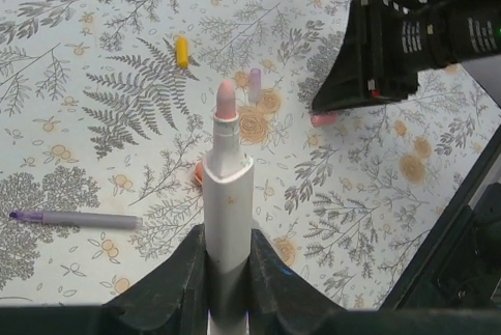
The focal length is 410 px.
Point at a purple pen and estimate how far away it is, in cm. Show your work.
Position in the image: (98, 220)
Endpoints: (9, 214), (141, 223)
Size in the image = sqrt((141 - 9)**2 + (223 - 214)**2) = 132 px
Real size ~ 10.6 cm
Depth = focal length * real size / size in the image = 410 * 10.6 / 132 = 32.9 cm
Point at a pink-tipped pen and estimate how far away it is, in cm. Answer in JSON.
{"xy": [227, 111], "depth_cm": 8.1}
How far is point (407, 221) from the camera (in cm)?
47.5
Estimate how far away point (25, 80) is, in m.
0.370
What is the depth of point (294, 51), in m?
0.501
